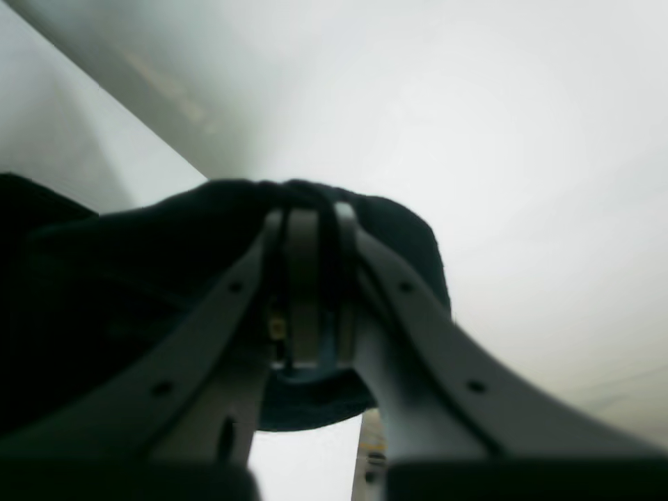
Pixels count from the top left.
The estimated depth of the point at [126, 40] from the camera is 0.50 meters.
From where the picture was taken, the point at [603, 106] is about 0.49 meters away.
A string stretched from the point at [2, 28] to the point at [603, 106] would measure 0.72 meters.
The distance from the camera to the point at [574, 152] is 0.54 meters.
